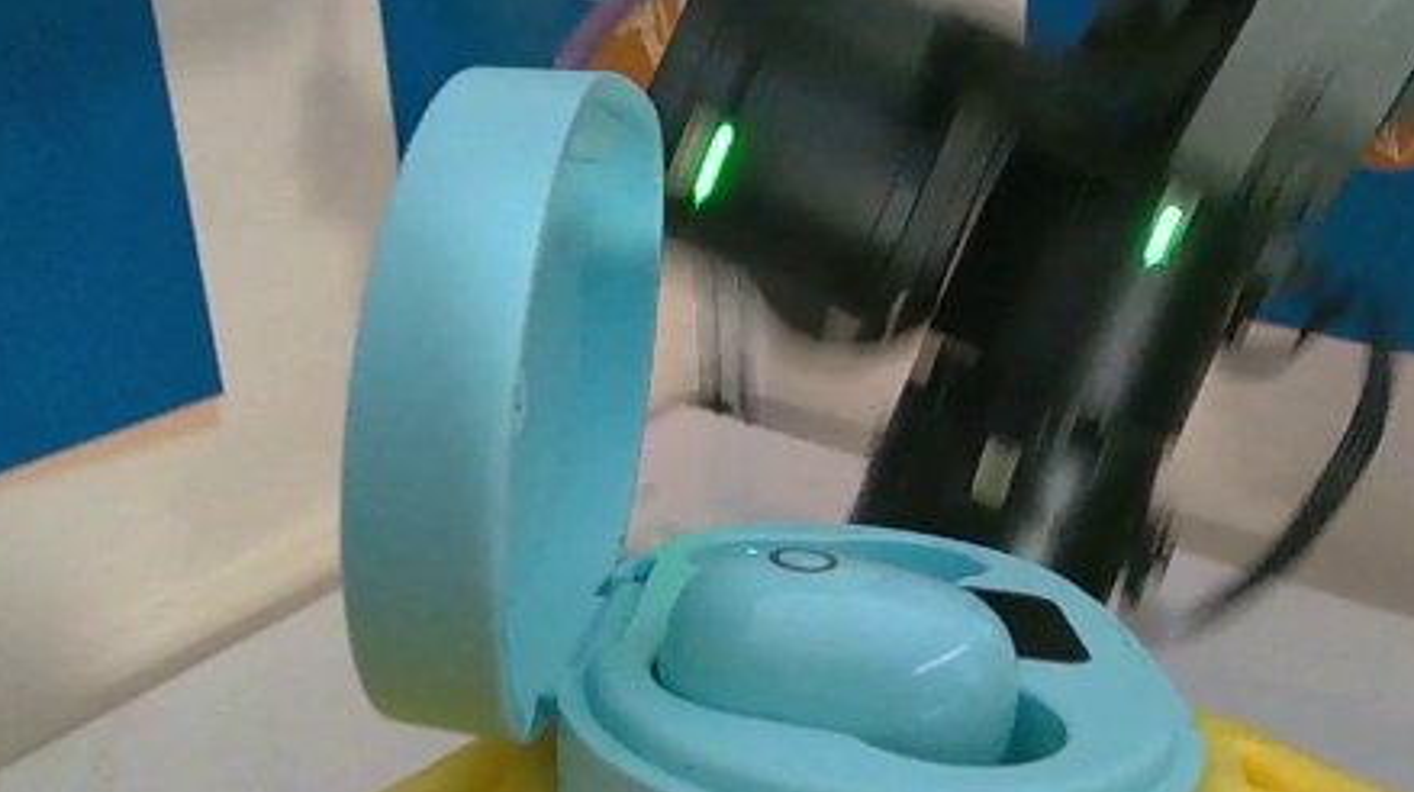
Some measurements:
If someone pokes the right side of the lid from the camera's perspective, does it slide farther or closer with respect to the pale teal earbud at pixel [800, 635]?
Farther.
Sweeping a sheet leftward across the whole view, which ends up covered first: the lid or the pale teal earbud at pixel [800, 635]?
The pale teal earbud.
